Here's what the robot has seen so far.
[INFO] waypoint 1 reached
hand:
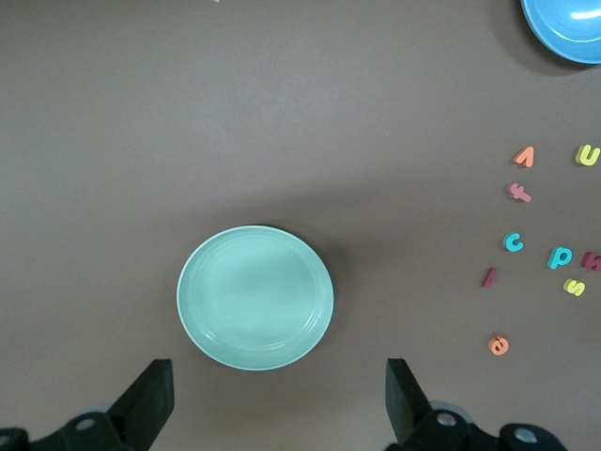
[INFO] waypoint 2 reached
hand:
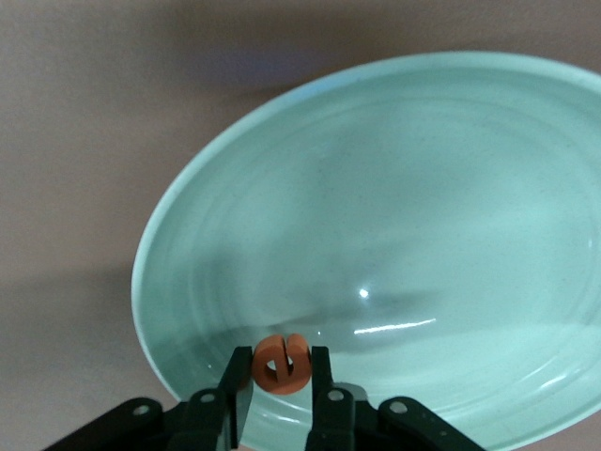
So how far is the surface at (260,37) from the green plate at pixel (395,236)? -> Approximately 0.079 m.
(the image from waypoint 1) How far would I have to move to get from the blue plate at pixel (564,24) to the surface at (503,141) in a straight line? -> Straight line: 0.145 m.
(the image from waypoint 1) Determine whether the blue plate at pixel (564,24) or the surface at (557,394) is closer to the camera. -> It's the blue plate at pixel (564,24).
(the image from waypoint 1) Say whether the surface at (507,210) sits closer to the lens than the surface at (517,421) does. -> Yep
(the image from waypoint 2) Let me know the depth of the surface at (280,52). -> Looks like 0.104 m.
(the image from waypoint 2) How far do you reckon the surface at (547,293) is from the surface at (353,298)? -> roughly 0.078 m
